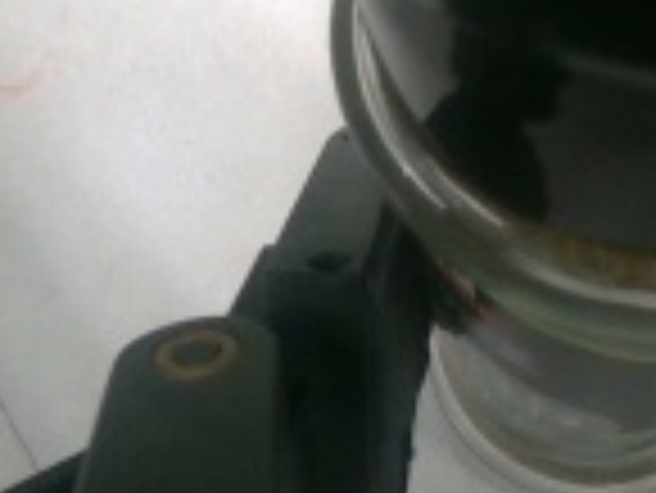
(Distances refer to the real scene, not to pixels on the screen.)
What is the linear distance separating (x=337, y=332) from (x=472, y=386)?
0.03 metres

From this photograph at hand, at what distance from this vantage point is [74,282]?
0.15 meters

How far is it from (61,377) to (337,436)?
82 millimetres

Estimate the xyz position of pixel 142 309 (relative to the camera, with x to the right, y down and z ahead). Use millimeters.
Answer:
(-24, 8, 144)

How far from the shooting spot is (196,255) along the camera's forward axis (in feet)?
0.48

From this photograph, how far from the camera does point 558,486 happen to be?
0.396 feet

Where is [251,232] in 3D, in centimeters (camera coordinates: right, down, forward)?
(-1.0, -0.2, 14.6)

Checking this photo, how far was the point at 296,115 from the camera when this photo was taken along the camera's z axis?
0.15 m

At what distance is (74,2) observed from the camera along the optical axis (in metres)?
0.17

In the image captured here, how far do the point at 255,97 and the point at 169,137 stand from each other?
0.01m

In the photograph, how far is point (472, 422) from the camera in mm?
114

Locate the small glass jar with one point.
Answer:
[626,269]

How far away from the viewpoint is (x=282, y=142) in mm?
151

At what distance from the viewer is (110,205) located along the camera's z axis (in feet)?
0.50
